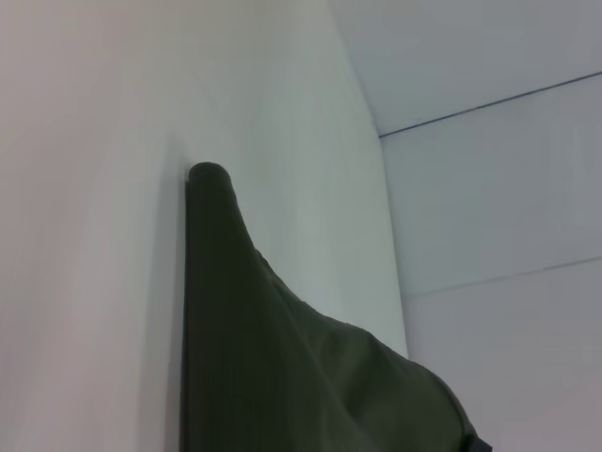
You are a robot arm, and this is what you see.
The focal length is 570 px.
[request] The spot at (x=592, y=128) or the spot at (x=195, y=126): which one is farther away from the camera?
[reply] the spot at (x=592, y=128)
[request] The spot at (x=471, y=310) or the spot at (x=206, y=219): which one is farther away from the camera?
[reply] the spot at (x=471, y=310)
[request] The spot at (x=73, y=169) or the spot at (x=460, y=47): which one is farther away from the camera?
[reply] the spot at (x=460, y=47)
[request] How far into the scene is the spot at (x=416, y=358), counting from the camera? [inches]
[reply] 37.4 inches
